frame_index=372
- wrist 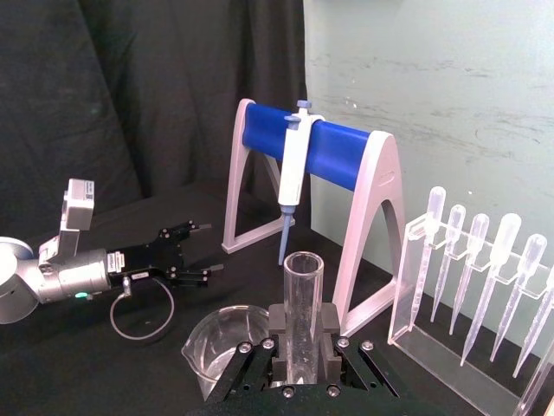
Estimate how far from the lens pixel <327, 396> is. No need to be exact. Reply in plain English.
I'd estimate 10 cm.
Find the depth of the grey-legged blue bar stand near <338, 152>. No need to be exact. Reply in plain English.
Its depth is about 42 cm.
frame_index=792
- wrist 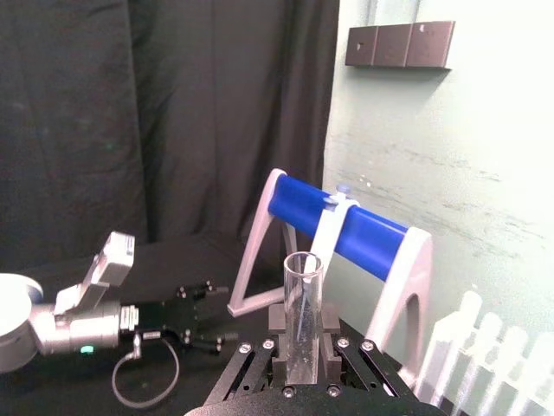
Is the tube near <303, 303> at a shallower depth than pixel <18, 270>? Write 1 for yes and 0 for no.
1
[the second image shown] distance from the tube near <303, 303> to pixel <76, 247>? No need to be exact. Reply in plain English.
Roughly 80 cm in a straight line.
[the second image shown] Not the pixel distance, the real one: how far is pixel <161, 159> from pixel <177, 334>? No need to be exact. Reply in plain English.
Around 50 cm.
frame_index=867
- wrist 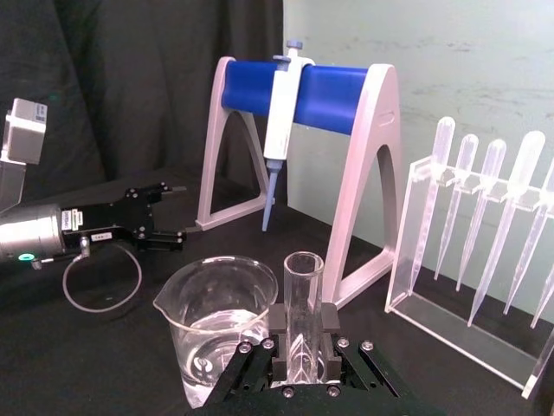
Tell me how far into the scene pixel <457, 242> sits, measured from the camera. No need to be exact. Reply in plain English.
Looks like 74 cm.
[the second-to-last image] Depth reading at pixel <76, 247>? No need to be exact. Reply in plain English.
About 78 cm.
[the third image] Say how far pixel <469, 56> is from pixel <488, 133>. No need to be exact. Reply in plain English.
Estimated: 15 cm.
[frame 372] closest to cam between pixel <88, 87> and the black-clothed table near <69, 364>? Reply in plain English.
The black-clothed table near <69, 364>.
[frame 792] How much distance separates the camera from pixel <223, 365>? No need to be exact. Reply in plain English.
Estimated at 53 cm.
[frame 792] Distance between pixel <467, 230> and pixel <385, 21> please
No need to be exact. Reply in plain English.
Somewhere around 52 cm.
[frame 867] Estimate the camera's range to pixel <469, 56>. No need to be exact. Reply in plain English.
It's 62 cm away.
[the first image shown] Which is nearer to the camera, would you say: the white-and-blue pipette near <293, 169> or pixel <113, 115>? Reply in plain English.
Closer: the white-and-blue pipette near <293, 169>
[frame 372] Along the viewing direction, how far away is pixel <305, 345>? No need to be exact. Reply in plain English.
Depth: 15 cm.
